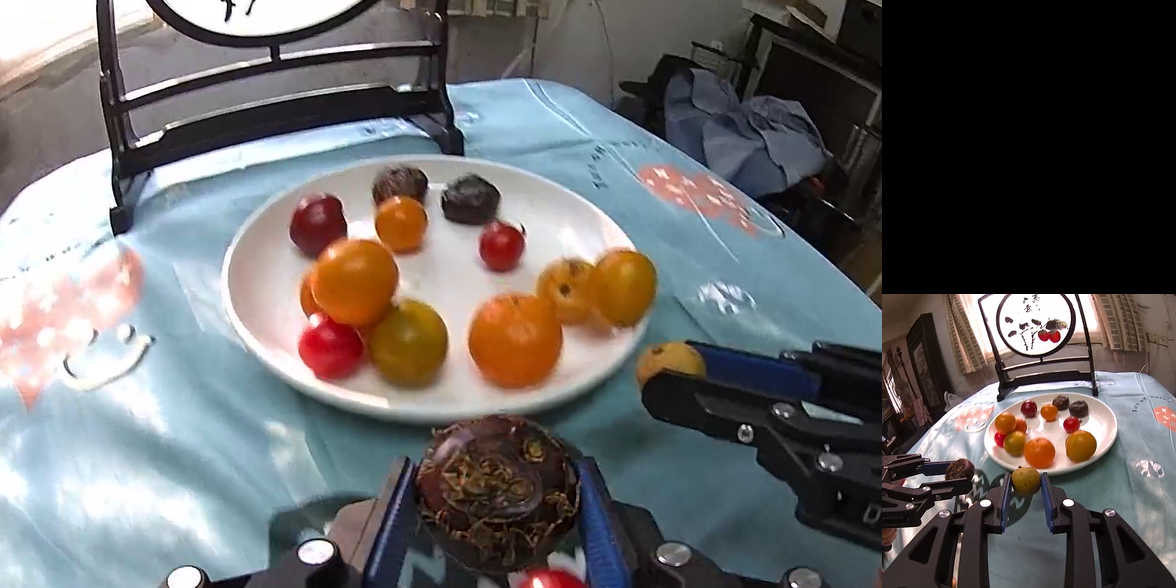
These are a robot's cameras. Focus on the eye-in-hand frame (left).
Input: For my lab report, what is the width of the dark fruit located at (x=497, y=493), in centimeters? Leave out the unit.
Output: 3.9
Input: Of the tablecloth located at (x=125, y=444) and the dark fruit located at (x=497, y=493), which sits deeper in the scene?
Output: tablecloth
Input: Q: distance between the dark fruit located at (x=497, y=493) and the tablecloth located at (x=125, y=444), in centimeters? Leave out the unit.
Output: 20.0
